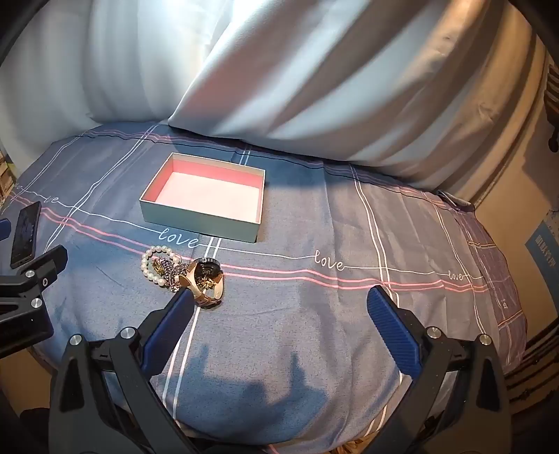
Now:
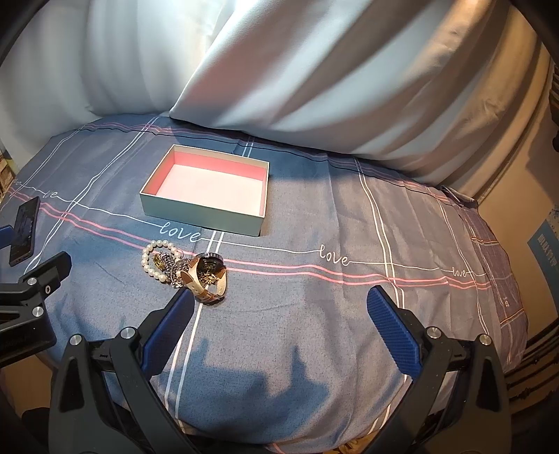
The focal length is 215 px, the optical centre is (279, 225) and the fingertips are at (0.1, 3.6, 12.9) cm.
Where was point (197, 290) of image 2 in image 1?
[195, 294]
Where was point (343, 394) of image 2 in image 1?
[338, 395]
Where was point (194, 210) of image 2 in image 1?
[192, 216]
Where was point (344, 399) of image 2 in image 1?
[339, 400]
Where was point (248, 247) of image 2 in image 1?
[245, 253]
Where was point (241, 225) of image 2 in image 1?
[238, 231]
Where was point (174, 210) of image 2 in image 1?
[173, 216]
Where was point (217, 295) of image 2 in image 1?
[214, 299]
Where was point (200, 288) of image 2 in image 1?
[197, 292]
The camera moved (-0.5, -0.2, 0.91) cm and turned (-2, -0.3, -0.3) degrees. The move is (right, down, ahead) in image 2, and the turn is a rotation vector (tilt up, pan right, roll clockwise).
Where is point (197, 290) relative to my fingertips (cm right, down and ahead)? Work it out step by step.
Same point in image 1: (195, 294)
Lens distortion: small
Without the rotation = (195, 294) rotated by (2, 0.3, 0.3) degrees = (197, 285)
Parallax in y = 285 - 290 = -5 px, too small to triangulate
Depth by eye ~ 23.0 cm
Right of the camera ~ -9.5 cm
Down from the camera ~ 7.6 cm
From the fingertips = (right, down, depth) - fingertips = (-9.5, 7.6, 23.0) - (0.1, 3.6, 12.9) = (-9.6, 4.0, 10.1) cm
Between the fingers? no
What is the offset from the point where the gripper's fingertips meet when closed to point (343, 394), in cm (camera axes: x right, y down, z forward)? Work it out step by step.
Same point in image 1: (338, 395)
Lens distortion: significant, but it mostly cancels in the depth
Without the rotation = (338, 395) rotated by (2, 0.3, 0.3) degrees = (337, 384)
Parallax in y = 384 - 394 = -10 px
Pixels from centre = 384 - 225 = 159 px
Depth = (focal length * move down - pixels from centre * move ahead) / parallax = (215 * (-0.2) - 159 * 0.91) / (-10) = (-43 - 144.69) / (-10) = -187.69 / (-10) = 18.8 cm
Right of the camera ~ 7.7 cm
Down from the camera ~ 20.1 cm
From the fingertips = (right, down, depth) - fingertips = (7.7, 20.1, 18.8) - (0.1, 3.6, 12.9) = (7.6, 16.5, 5.9) cm
Between the fingers? no
